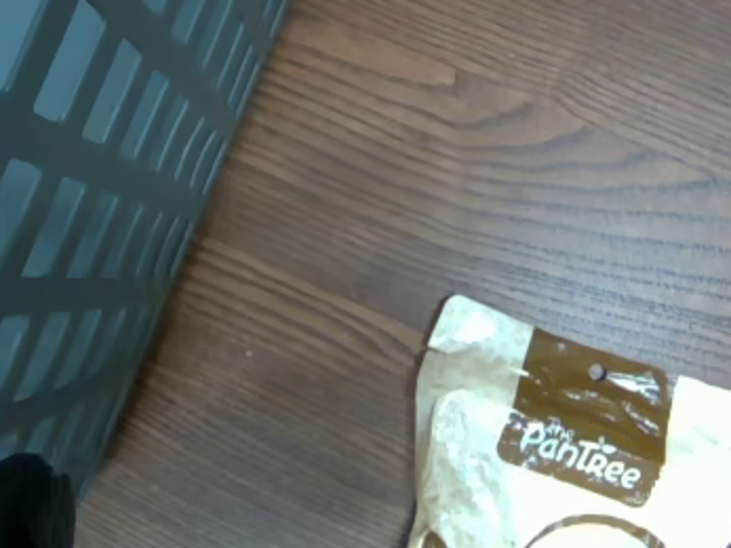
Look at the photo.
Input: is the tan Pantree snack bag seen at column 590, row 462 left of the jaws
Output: No.
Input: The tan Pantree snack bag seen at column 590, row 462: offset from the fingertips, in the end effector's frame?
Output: Right by 8.8 cm, down by 14.1 cm, forward by 15.8 cm.
